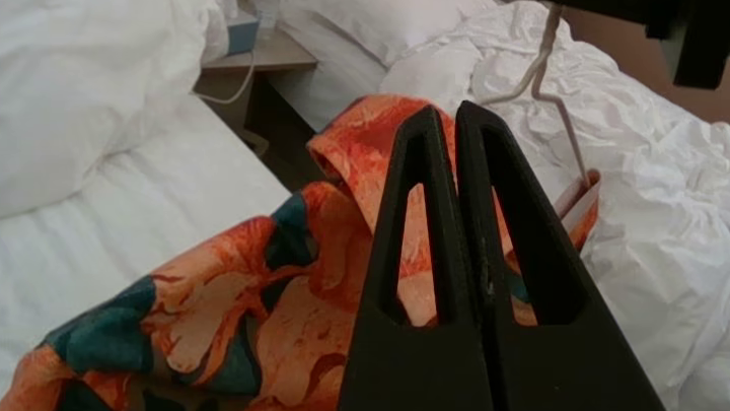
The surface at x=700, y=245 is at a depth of 119 centimeters.
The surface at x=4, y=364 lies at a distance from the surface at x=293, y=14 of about 139 centimeters.
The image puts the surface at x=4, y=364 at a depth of 74 centimeters.
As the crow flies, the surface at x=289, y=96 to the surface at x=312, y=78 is 13 centimeters.
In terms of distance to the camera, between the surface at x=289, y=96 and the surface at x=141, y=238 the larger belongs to the surface at x=289, y=96.
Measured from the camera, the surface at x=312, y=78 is 187 centimeters away.
